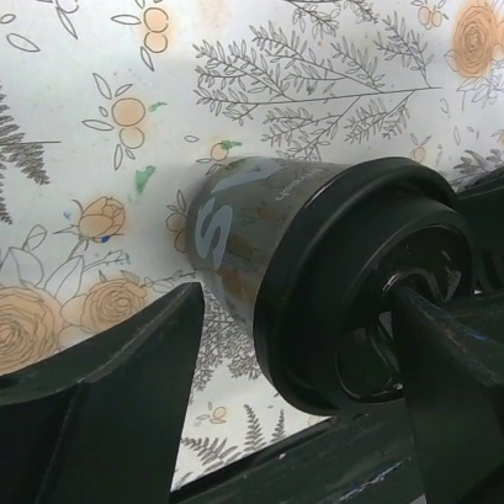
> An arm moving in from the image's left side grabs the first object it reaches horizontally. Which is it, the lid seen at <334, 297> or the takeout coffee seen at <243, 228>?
The takeout coffee.
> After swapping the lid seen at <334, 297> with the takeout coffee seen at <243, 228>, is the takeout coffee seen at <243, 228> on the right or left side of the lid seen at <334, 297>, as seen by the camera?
Right.
